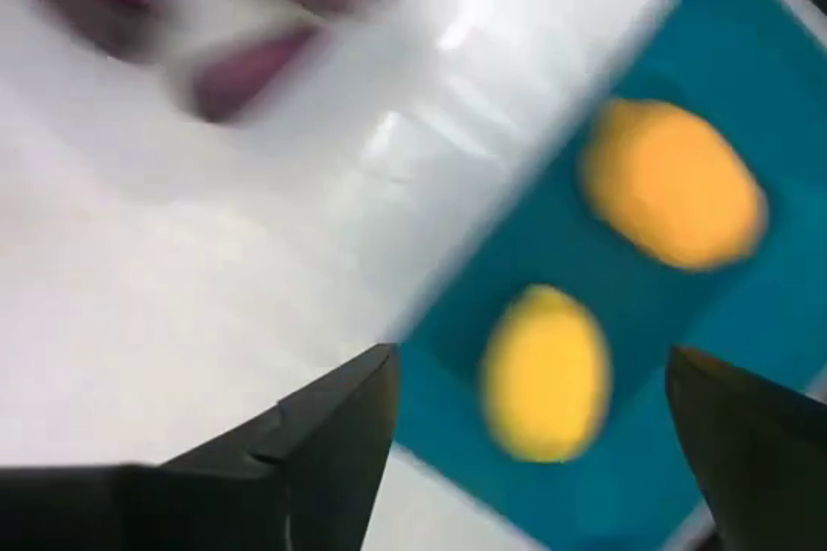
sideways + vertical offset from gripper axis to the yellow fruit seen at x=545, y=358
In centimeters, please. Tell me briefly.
It's 1 centimeter to the right and 4 centimeters down.
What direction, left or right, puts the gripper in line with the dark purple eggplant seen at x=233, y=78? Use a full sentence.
To center on the dark purple eggplant seen at x=233, y=78, the arm must translate left.
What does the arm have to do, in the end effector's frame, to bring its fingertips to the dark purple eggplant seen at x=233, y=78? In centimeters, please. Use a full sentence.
Go 11 centimeters to the left, 6 centimeters up and 10 centimeters forward.
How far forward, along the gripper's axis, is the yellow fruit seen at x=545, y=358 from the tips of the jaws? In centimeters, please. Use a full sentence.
Depth-wise, along the approach, the yellow fruit seen at x=545, y=358 lies in front of the fingers by 7 centimeters.
